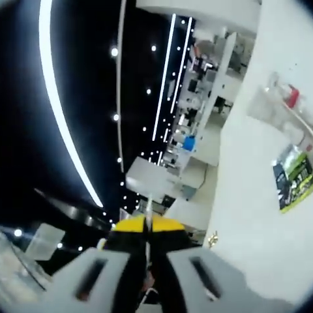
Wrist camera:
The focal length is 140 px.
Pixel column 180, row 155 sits 3.56 m from the camera.
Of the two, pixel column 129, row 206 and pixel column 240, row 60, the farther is pixel column 129, row 206.
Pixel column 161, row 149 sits 6.46 m from the camera.
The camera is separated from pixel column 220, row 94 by 1.89 m.
